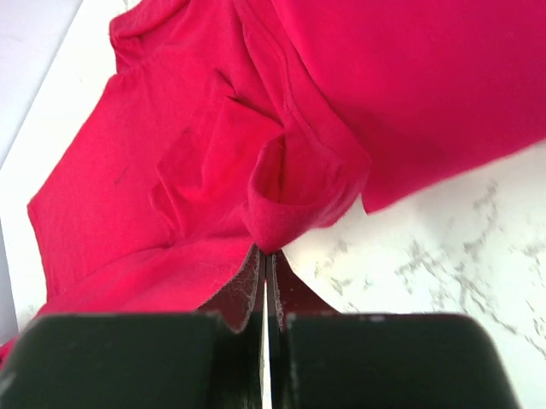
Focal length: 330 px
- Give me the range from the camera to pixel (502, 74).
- 5.8in.
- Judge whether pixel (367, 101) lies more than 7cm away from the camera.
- yep
